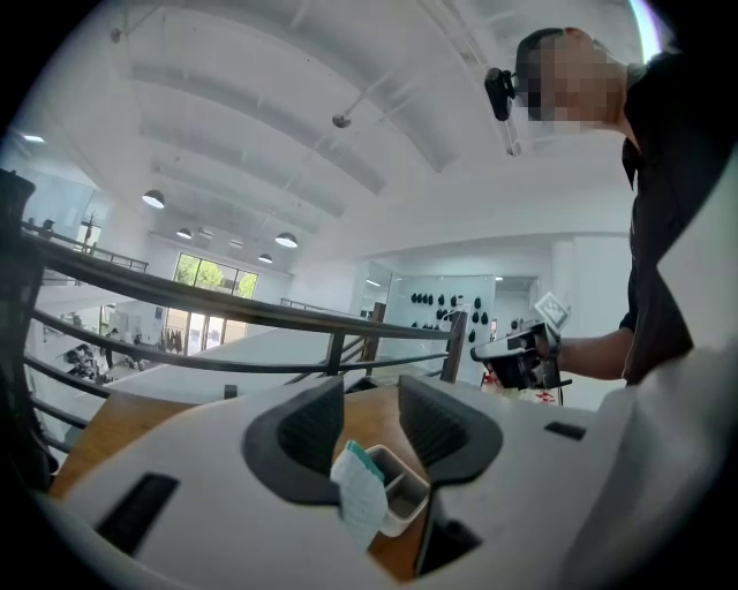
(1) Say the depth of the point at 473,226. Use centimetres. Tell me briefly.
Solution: From the lens, the point at 473,226 is about 197.2 centimetres away.
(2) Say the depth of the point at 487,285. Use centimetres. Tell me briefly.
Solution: The estimated depth of the point at 487,285 from the camera is 345.5 centimetres.
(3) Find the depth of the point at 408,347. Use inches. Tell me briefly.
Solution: From the lens, the point at 408,347 is about 167.1 inches away.
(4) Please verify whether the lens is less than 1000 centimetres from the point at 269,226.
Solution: Yes
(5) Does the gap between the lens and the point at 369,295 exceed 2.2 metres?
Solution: Yes
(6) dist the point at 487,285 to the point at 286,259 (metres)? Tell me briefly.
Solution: Straight-line distance, the point at 487,285 to the point at 286,259: 6.198 metres.
